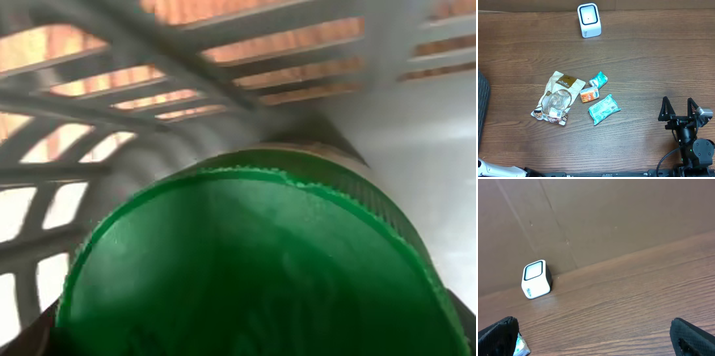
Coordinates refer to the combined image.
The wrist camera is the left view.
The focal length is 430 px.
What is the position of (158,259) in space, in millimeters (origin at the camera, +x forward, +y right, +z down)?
(69, -13, 13)

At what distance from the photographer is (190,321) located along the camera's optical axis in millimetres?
68

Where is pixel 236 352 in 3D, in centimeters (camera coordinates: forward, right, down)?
(6.6, 0.0, 2.7)

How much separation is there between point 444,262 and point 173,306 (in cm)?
9.5

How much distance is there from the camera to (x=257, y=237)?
66 mm

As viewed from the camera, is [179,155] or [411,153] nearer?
[411,153]

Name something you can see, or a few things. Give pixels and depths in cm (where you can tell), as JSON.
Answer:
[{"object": "grey mesh basket", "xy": [17, 86]}, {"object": "round green-topped container", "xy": [259, 283], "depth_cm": 6.6}]

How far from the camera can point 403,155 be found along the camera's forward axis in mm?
127

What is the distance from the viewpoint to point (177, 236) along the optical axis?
0.223 feet

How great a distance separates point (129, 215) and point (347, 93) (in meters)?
0.08

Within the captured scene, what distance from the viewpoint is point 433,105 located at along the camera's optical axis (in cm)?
12.2

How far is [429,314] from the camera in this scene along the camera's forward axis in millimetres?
61

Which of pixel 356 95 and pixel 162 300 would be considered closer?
pixel 162 300

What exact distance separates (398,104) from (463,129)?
0.02 meters

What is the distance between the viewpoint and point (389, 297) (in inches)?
2.46

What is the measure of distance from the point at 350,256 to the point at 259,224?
0.047ft

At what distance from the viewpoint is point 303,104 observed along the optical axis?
133 millimetres
